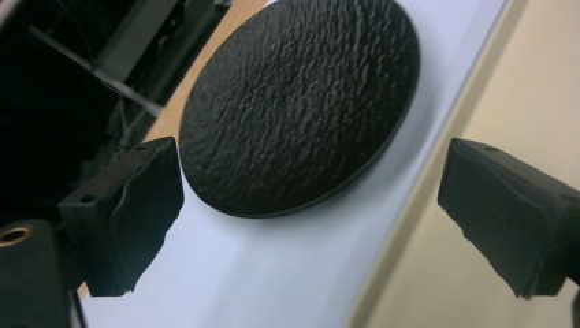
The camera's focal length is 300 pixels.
Question: Which is further off, the point at 372,97 or the point at 70,227?
(A) the point at 70,227 (B) the point at 372,97
Answer: B

Question: Which is further off, the point at 227,181 or the empty beige tray at 499,89?
(A) the point at 227,181 (B) the empty beige tray at 499,89
Answer: A

Question: Which is further off, the point at 17,157 or the point at 166,222?
(A) the point at 17,157 (B) the point at 166,222
Answer: A

Question: Which is further off, the point at 10,146 or the point at 394,297?
(A) the point at 394,297 (B) the point at 10,146
Answer: B

Question: Between the empty beige tray at 499,89 and the point at 394,297, how far is it?
(A) 23.0 centimeters (B) 8.1 centimeters (C) 13.7 centimeters (D) 38.8 centimeters
Answer: C

Question: Length of the straight line joining the point at 10,146 and the point at 70,227?
(A) 90.3 centimeters (B) 179.6 centimeters
Answer: B

